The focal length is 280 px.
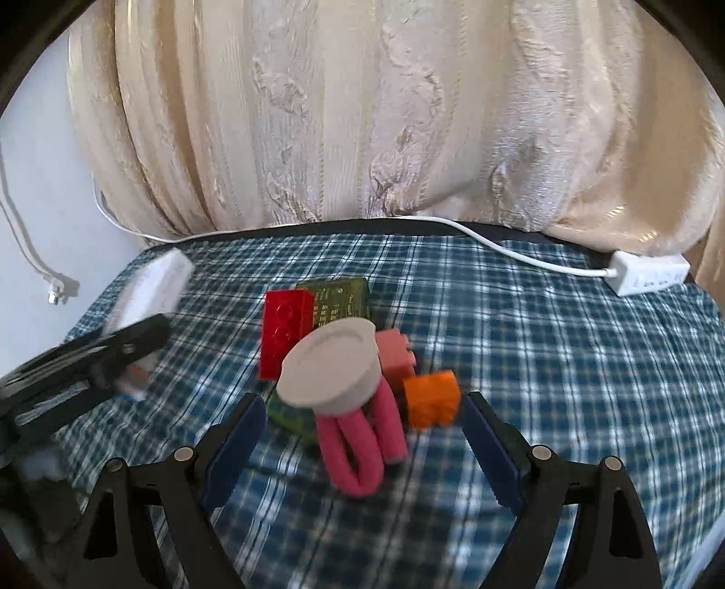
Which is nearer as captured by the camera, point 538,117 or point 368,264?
point 538,117

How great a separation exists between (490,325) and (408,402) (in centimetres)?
11.8

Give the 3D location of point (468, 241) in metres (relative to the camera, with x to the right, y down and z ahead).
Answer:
(0.132, -0.098, 0.327)

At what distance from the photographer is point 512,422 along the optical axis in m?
0.161

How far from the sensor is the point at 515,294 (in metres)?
0.248

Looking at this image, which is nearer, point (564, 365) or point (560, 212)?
point (564, 365)

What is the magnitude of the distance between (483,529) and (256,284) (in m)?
0.330

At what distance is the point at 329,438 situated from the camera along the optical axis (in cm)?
14.8

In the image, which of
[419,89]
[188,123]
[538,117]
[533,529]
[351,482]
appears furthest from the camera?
[188,123]

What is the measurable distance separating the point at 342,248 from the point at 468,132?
21.2 centimetres

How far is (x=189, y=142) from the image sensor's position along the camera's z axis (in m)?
0.347

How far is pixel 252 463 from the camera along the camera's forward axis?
0.164 m

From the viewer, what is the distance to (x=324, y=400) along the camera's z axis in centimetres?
13.3

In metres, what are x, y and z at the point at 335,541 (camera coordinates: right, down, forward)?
(-0.016, 0.128, 0.124)

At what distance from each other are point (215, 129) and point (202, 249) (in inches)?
8.81

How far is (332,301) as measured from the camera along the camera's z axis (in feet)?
0.749

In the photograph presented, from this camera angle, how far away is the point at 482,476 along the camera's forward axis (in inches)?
5.49

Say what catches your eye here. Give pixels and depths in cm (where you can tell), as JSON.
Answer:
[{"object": "white power strip", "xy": [648, 272]}, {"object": "looped pink foam tube", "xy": [363, 453], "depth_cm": 14.2}, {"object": "orange block", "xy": [431, 399], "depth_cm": 15.4}, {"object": "round white plastic lid", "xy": [331, 367], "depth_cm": 14.8}, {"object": "dark green carton", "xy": [340, 297], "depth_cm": 23.0}, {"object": "red plastic studded brick", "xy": [286, 335], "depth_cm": 18.7}]
